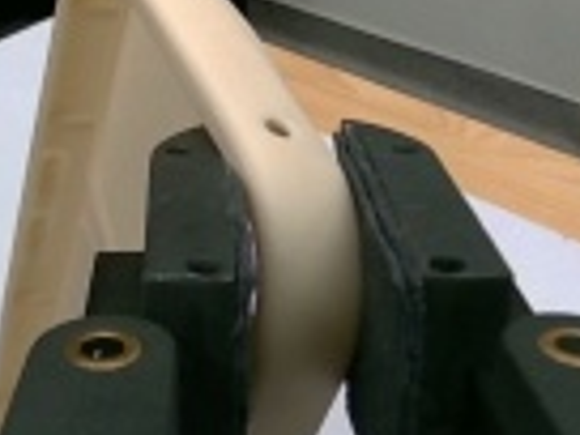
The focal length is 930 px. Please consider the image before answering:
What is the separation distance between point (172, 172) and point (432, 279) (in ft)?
0.103

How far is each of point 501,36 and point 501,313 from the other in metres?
1.656

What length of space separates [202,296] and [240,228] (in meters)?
0.012

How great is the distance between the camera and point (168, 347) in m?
0.071

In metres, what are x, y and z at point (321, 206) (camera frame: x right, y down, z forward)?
(0.003, -0.001, 0.092)

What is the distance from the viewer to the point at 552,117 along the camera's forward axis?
1689 millimetres

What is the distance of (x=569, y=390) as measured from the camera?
2.67 inches

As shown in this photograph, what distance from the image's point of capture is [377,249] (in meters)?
0.086

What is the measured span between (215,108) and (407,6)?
1715mm

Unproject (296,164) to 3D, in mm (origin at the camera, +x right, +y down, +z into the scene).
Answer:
(0, -6, 95)

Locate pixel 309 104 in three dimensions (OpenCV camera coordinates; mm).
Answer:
(11, -75, 610)

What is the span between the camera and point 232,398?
0.259ft

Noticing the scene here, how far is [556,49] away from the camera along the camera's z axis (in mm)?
1607

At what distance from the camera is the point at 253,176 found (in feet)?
0.307

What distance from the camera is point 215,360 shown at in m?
0.078

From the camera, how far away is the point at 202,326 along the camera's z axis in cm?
7.7

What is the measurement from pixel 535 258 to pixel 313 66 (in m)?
0.253
